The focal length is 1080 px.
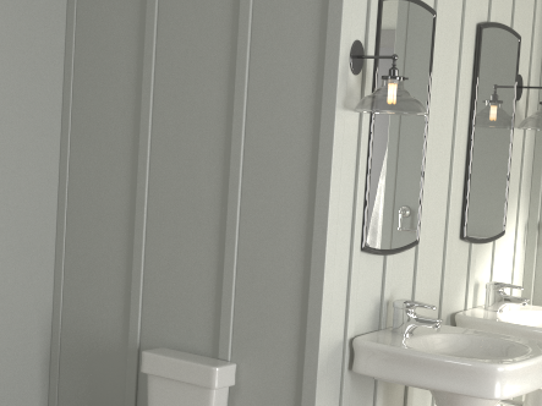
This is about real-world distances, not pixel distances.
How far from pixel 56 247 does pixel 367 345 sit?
128 cm

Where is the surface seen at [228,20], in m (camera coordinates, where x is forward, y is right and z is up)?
(3.60, -0.14, 0.61)

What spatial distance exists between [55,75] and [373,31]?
4.01 ft

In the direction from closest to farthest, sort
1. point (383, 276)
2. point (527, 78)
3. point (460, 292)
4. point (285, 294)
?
point (285, 294) < point (383, 276) < point (460, 292) < point (527, 78)

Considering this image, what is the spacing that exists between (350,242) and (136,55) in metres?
1.02

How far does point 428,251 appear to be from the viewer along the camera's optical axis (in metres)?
4.04

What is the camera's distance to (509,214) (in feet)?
15.4

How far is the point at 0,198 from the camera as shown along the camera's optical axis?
380cm

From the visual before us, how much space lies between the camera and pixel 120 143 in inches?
153

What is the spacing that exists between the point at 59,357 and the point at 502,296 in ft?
5.81

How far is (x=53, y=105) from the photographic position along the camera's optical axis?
398 centimetres

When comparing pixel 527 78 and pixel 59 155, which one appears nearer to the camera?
pixel 59 155

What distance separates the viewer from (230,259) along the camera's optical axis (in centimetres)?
360

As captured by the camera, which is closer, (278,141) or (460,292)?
(278,141)

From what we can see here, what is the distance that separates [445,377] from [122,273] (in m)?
1.22

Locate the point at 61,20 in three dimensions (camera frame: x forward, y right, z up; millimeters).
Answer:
(3982, -775, 677)

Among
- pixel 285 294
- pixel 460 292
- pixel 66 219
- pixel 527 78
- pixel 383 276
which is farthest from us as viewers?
pixel 527 78

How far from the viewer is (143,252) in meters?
3.82

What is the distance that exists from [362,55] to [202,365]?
1.12 m

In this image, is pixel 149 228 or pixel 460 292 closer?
pixel 149 228

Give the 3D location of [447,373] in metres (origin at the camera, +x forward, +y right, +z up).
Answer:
(3.36, 0.54, -0.53)

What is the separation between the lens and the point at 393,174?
3.71 meters

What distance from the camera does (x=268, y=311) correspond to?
354 cm
